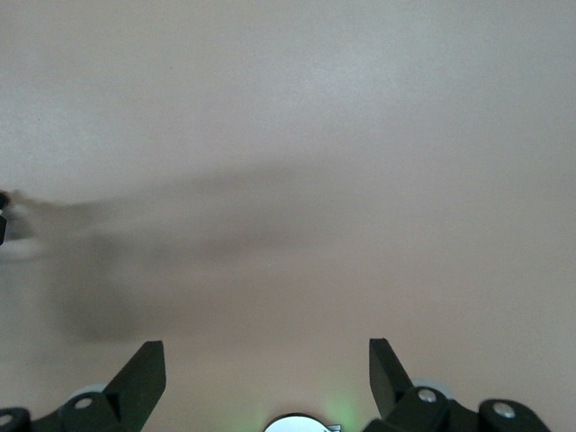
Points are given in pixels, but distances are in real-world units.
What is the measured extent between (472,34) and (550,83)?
0.472ft

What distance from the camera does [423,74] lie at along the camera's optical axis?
1.710 feet

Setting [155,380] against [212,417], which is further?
[212,417]

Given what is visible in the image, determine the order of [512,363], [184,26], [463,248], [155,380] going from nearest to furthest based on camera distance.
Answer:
[155,380] < [184,26] < [463,248] < [512,363]

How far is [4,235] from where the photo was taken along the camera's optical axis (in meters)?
0.57

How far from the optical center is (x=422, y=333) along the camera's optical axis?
2.118 feet

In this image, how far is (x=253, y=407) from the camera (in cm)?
69.8

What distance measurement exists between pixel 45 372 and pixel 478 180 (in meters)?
0.88

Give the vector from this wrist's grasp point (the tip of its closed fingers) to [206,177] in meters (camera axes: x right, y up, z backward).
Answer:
(-0.126, 0.125, -0.405)

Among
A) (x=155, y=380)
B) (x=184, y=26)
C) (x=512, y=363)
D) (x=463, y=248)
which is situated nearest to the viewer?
(x=155, y=380)

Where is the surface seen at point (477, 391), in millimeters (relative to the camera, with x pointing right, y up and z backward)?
(369, -343, -681)

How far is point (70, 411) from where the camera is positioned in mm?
100

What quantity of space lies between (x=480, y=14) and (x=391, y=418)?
58.8 centimetres

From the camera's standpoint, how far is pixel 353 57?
0.52 m

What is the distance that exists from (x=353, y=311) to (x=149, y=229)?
38.9cm

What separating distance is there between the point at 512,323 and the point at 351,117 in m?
0.48

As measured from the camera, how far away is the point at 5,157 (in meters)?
0.56

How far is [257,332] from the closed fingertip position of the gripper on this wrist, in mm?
512

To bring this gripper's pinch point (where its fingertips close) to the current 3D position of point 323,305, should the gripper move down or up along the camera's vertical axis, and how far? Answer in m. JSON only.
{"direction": "down", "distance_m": 0.100}

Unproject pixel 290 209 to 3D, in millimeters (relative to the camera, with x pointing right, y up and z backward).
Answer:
(0, 14, -583)

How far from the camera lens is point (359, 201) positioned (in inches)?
22.72

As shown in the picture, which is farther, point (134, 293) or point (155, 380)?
point (134, 293)

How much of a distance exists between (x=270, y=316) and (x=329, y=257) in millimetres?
157

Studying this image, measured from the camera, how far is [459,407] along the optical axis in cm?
10.7

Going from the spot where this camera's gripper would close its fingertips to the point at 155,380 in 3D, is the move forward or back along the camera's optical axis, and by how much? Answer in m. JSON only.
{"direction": "back", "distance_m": 0.024}

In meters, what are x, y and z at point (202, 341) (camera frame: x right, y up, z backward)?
(-0.165, -0.235, -0.656)

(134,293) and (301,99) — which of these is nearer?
(301,99)
